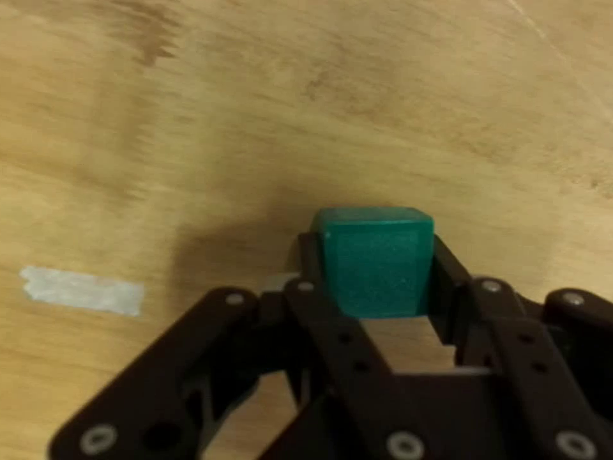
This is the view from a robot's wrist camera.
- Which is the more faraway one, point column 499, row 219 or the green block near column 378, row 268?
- Point column 499, row 219.
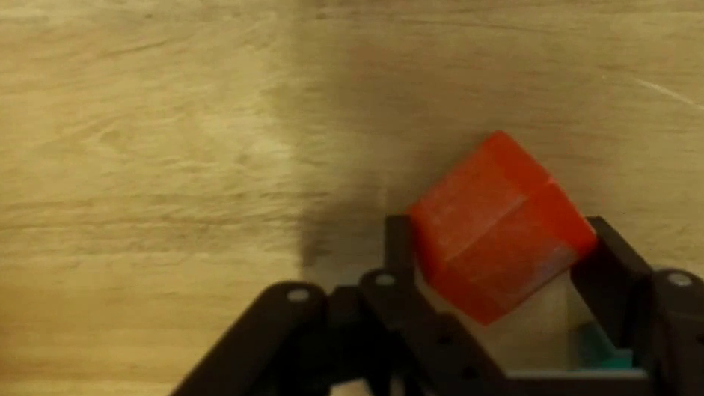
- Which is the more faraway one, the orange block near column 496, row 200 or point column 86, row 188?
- Point column 86, row 188.
